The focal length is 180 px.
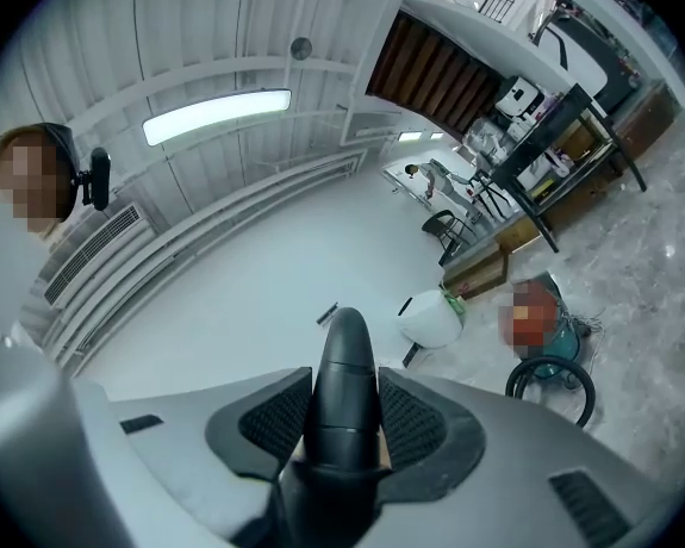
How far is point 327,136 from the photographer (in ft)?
7.54

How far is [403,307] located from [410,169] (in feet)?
9.25

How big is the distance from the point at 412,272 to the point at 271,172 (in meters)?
2.35

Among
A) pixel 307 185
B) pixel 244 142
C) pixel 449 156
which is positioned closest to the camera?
pixel 244 142

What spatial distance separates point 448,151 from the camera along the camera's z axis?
5.21m

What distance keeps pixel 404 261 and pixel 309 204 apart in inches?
61.35

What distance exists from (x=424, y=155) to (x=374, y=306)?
15.983 feet

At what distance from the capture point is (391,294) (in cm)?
213.2

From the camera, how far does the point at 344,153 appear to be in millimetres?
2438

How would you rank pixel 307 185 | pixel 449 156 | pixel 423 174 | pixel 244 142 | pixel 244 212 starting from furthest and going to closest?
pixel 449 156
pixel 423 174
pixel 307 185
pixel 244 212
pixel 244 142

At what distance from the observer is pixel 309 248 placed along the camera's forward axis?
6.981 feet

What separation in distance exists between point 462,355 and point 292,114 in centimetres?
276.1

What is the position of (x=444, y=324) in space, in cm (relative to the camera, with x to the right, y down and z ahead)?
(94.6, 46.4, 149.4)

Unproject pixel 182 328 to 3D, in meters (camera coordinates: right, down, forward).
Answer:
(-1.575, 0.521, 1.392)

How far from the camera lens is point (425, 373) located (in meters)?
1.46

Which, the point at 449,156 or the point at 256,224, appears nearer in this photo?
the point at 256,224

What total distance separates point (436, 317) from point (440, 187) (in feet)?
8.51

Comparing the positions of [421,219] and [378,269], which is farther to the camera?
[421,219]

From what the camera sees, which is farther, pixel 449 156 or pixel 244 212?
pixel 449 156

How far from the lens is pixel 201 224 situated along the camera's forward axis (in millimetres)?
1552

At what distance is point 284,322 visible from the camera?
5.551ft

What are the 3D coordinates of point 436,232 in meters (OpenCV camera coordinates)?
(1.471, -0.652, 2.604)

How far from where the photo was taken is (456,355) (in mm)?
1294
